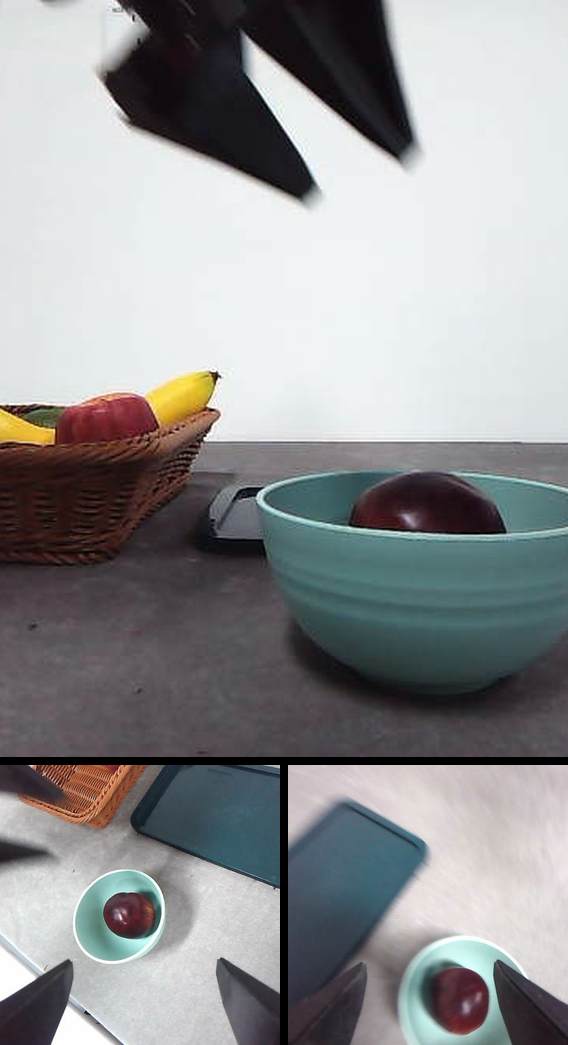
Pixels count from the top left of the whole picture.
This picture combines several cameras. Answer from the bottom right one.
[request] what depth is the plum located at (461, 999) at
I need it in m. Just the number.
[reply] 0.229
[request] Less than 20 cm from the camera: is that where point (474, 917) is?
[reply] no
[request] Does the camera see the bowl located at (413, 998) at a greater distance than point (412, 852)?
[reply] no
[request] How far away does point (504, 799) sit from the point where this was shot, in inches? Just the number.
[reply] 16.4
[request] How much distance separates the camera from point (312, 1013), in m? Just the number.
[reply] 0.081
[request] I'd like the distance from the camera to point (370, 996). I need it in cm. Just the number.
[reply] 28.5
